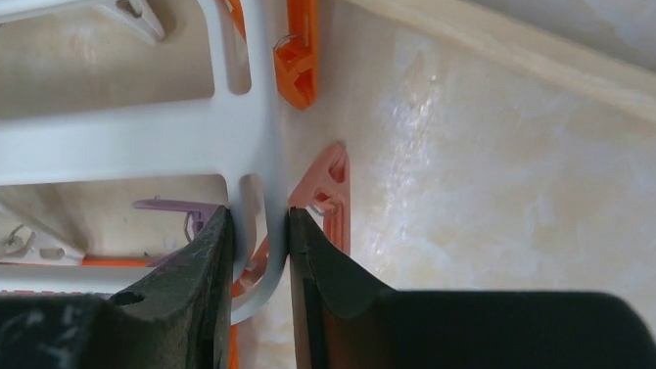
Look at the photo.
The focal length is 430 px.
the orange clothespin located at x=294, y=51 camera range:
176 mm
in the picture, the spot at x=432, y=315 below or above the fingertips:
Below
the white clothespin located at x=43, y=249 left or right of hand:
Left
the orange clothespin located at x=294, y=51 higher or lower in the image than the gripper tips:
Higher
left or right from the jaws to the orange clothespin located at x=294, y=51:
Right
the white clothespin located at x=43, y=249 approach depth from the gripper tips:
32 mm
